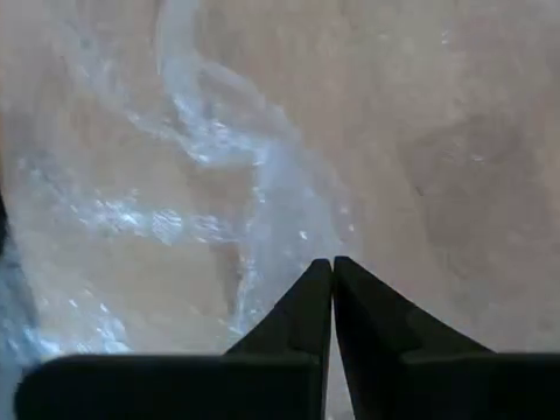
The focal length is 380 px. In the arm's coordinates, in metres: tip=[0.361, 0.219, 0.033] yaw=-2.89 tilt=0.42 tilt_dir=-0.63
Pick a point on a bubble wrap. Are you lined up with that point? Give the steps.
Bubble wrap: pixel (222, 175)
Spot straight below the gripper: (353, 257)
Offset right in the image ≈ -0.053 m
Offset up in the image ≈ 0.030 m
Image right, in the arm's axes = (cos(yaw), sin(yaw)) = (cos(-2.89), sin(-2.89)) = (-0.969, -0.249)
Image up, in the arm's axes = (-sin(yaw), cos(yaw)) = (0.249, -0.969)
Move = offset right · image right + offset up · image up = -0.053 · (-0.969, -0.249) + 0.030 · (0.249, -0.969) = (0.059, -0.016) m
New position = tip + move = (0.361, 0.219) + (0.059, -0.016) = (0.420, 0.203) m
Distance to move = √(0.059² + (-0.016)²) = 0.061 m
Lined up (within 0.02 m)? 0.061 ≥ 0.02, so no
